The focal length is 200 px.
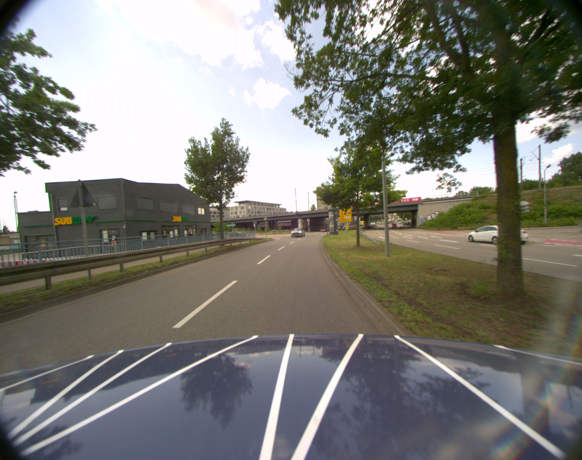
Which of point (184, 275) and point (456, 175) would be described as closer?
point (456, 175)

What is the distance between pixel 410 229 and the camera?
167ft

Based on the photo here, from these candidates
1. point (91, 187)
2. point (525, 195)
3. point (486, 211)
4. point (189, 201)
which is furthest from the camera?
point (486, 211)

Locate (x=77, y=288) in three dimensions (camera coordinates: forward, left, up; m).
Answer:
(5.64, 5.92, -1.54)

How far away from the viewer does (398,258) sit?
396 inches

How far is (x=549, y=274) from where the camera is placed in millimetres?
7046

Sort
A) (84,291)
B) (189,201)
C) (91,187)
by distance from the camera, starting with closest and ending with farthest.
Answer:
(84,291) < (91,187) < (189,201)

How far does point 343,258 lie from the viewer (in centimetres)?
1028

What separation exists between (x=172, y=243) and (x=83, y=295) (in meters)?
9.62

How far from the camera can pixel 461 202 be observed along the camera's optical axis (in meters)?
45.4

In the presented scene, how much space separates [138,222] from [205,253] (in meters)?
12.9

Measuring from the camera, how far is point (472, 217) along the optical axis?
37.7m

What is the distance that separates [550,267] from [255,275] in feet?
38.6

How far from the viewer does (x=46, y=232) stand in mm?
19658

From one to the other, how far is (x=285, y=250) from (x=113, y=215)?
55.5 feet

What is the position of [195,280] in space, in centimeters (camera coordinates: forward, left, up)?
(697, 328, -164)

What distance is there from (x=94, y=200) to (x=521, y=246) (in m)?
27.7

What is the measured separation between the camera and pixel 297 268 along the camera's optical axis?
8.76m

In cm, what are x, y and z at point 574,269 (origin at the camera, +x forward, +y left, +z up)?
(785, -1082, -143)

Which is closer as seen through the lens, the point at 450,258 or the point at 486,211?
the point at 450,258

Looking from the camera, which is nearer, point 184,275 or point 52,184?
point 184,275

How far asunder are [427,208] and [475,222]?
13.0 meters

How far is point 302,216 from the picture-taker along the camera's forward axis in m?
72.3
